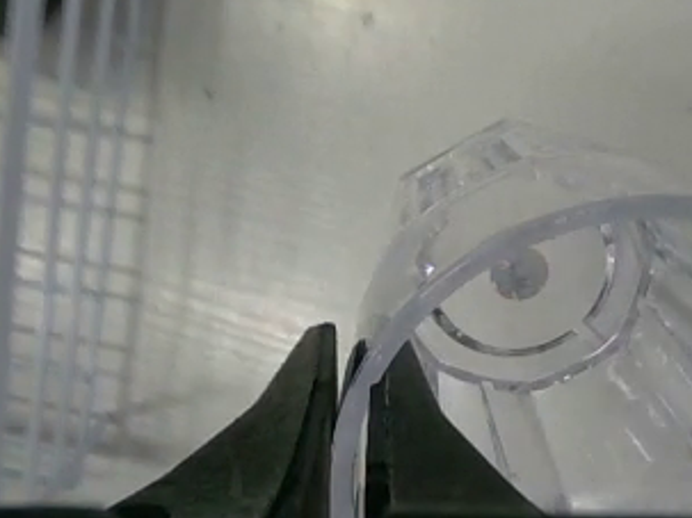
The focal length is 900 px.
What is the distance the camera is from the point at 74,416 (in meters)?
0.345

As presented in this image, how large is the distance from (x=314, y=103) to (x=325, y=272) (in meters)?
0.059

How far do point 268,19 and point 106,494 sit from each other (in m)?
0.188

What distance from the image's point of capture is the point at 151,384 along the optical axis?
337 millimetres

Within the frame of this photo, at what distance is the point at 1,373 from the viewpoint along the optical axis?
347mm

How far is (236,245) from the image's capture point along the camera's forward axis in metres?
0.323

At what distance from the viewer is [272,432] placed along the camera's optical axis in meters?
0.098

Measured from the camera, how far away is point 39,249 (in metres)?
0.337

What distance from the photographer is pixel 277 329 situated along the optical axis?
0.326 metres

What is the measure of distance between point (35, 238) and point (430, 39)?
0.162m

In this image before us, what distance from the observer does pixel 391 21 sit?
0.990ft

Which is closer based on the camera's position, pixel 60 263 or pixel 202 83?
pixel 202 83

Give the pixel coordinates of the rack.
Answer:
(76, 154)

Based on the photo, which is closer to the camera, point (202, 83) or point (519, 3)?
point (519, 3)

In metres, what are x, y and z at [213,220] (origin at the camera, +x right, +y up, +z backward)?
(-0.047, 0.014, -0.323)

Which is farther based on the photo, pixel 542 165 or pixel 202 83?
pixel 202 83

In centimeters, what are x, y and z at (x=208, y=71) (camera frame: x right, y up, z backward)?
(-4.8, 6.6, -31.5)

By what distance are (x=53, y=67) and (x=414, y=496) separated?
28.3 centimetres
